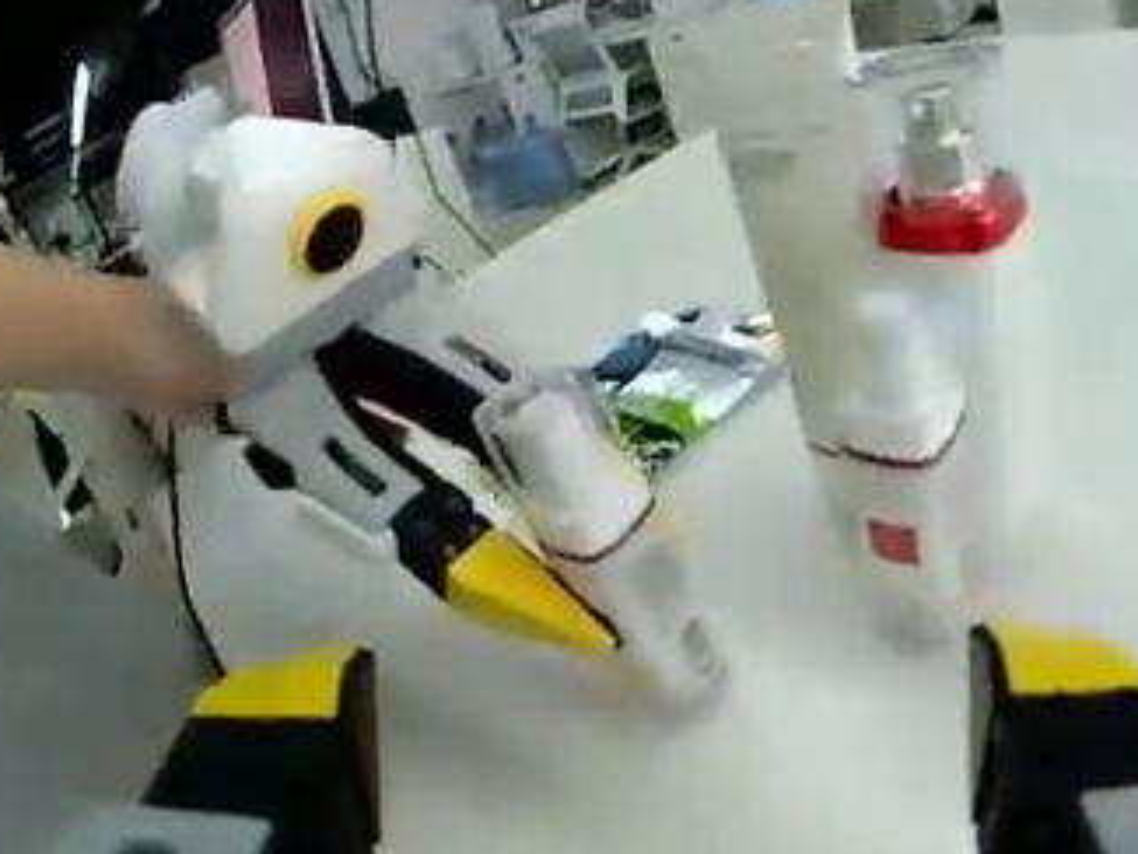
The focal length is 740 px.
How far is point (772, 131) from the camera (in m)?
0.207
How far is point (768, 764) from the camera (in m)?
0.186
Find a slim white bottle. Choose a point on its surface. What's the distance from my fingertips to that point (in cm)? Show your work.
Where the fingertips would meet: pixel (731, 621), depth ≈ 12.8 cm
Slim white bottle: pixel (586, 502), depth ≈ 17.1 cm
Ahead = object depth - fingertip depth = 17.1 - 12.8 = 4.3 cm
Right of the fingertips ≈ -3.1 cm
Down from the fingertips ≈ -1.2 cm
Total distance = √(ahead² + right² + down²) = √(4.3² + (-3.1)² + (-1.2)²) = 5.4 cm
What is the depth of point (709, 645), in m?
0.203
